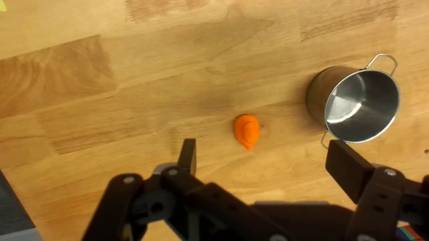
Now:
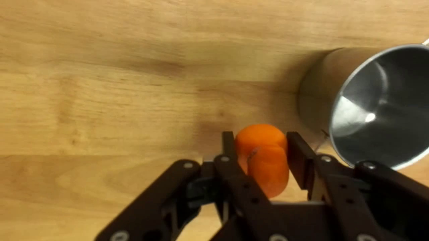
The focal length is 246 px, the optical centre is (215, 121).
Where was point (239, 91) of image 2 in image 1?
[269, 110]
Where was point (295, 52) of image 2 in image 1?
[298, 79]
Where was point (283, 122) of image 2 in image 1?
[301, 121]
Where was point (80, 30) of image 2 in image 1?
[174, 102]
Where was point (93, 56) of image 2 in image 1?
[183, 114]
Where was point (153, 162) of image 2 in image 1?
[228, 164]
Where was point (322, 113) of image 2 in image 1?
[320, 116]
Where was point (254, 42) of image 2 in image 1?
[271, 80]
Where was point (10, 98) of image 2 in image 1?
[144, 148]
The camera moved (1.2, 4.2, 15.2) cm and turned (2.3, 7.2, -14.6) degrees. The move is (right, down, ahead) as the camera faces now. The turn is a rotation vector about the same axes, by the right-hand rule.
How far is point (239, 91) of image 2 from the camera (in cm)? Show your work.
Same point in image 1: (269, 110)
Lens distortion: small
Without the rotation = (269, 110) rotated by (-2.3, -7.2, 14.6) degrees = (237, 130)
Disparity in y = 130 − 91 = 39 px
Pixels from centre = 130 − 121 = 9 px
Depth = (focal length × move down − pixels from centre × move ahead) / disparity = (246 × 4.2 − 9 × 15.2) / 39 = (1033.2 − 136.8) / 39 = 896.4 / 39 = 23.0 cm
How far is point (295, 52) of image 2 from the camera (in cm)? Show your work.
Same point in image 1: (298, 79)
Lens distortion: small
Without the rotation = (298, 79) rotated by (-2.3, -7.2, 14.6) degrees = (271, 108)
Disparity in y = 108 − 52 = 56 px
Pixels from centre = 108 − 121 = -13 px
Depth = (focal length × move down − pixels from centre × move ahead) / disparity = (246 × 4.2 − (-13) × 15.2) / 56 = (1033.2 − (-197.6)) / 56 = 1230.8 / 56 = 22.0 cm
